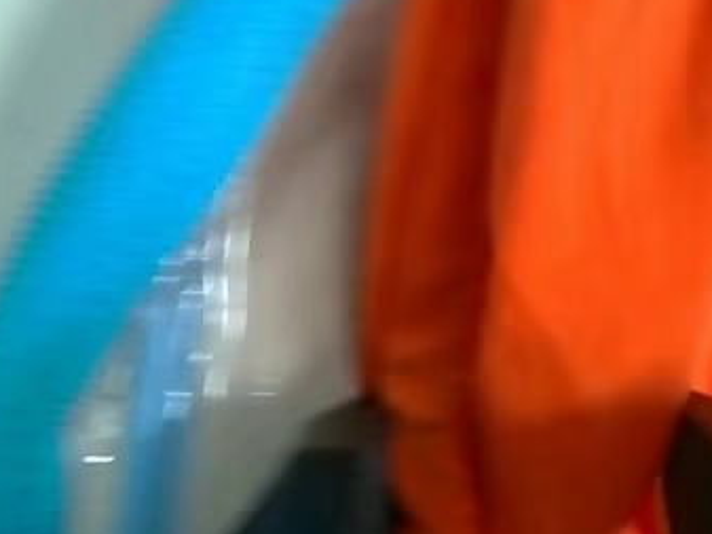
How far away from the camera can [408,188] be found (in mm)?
88

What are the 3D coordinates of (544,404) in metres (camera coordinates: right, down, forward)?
(0.019, 0.014, 0.082)

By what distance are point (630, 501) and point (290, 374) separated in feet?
0.129

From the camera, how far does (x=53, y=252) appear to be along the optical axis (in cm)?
8.4

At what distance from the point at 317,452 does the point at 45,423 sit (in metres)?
0.024

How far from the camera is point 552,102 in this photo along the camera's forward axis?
3.30 inches

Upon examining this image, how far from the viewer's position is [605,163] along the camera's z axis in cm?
8.5

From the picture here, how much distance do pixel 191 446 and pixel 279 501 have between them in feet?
0.069

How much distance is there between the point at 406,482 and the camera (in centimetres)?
8.5

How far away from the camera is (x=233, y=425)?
92 mm

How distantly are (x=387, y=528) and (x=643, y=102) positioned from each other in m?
0.052

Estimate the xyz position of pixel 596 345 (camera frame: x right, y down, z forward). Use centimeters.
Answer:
(2.4, 0.8, 8.2)

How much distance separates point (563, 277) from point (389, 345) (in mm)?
20

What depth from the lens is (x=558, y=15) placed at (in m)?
0.083

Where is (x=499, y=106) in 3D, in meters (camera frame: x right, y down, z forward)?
(0.015, -0.016, 0.086)

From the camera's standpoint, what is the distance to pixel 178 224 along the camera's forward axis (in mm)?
81

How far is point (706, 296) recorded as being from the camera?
85mm

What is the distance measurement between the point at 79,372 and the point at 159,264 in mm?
12
